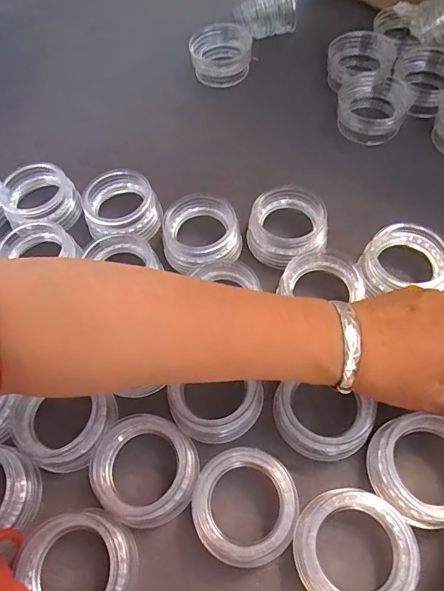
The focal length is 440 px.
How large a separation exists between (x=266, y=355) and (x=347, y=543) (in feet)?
0.443

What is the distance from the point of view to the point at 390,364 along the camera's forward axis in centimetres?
24.9

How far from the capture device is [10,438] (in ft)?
1.027

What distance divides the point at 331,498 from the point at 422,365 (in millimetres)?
99

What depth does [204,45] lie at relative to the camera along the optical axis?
51.0 cm

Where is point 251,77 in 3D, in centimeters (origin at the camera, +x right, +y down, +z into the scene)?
(3.4, -25.3, 51.2)

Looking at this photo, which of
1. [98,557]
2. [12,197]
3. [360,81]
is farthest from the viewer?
[360,81]

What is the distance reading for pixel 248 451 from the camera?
10.89 inches

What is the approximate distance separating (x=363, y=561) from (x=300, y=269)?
0.661ft

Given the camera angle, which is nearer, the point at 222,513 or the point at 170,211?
the point at 222,513

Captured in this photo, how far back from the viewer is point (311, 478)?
292mm

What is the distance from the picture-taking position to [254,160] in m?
0.460

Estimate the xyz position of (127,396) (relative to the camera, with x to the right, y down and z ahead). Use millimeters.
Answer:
(-70, 75, 327)

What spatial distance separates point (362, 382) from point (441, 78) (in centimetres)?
38.1

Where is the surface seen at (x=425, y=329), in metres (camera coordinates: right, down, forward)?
(0.117, 0.020, 0.254)

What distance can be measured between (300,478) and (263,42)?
501 mm

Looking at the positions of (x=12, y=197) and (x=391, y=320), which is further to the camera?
(x=12, y=197)

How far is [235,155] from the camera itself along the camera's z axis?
460 mm

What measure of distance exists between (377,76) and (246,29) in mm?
172

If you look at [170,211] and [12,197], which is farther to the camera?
[12,197]

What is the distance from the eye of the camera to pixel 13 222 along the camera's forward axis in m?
0.389

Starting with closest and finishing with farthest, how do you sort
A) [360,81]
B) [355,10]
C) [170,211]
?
[170,211]
[360,81]
[355,10]

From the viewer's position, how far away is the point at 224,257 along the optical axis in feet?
1.196
